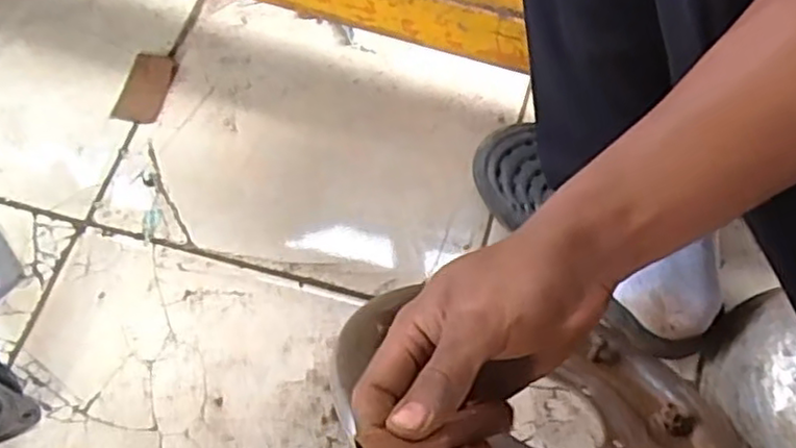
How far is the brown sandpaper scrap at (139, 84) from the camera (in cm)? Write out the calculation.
Opposite edges: (161, 55), (131, 122)
Real size ≈ 8.1 cm
Size in pixels = sqrt((161 - 131)^2 + (122 - 55)^2) = 73 px
Focal length ≈ 710 px
Depth = focal length * real size / size in pixels = 710 * 8.1 / 73 = 78.8 cm
